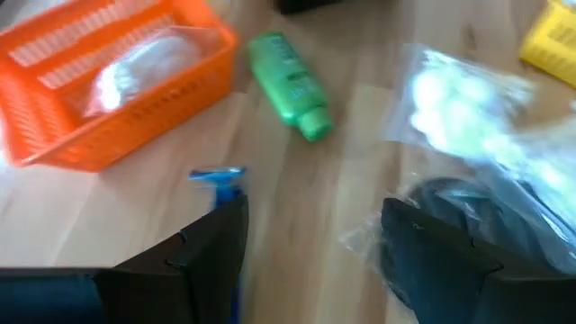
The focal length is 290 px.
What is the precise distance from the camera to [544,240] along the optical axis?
157mm

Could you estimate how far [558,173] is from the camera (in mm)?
172

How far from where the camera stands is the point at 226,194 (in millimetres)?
205

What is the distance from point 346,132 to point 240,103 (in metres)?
0.089

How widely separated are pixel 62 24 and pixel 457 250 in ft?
0.932

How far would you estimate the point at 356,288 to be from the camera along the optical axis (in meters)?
0.184

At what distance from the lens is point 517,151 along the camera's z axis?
184mm

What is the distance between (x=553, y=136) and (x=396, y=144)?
3.91 inches

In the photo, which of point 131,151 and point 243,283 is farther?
point 131,151

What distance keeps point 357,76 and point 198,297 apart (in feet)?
0.739

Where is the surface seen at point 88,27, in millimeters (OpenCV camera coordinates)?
(-157, -107, 225)

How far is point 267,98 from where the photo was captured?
241mm

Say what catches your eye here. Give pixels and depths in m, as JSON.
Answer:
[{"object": "small green plastic bottle", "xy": [291, 83], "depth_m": 0.217}]

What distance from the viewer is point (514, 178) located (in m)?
0.179

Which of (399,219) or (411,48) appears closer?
(399,219)

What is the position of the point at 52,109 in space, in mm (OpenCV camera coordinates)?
(-188, -44, 228)

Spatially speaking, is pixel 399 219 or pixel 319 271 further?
pixel 319 271

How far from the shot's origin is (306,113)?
212 millimetres
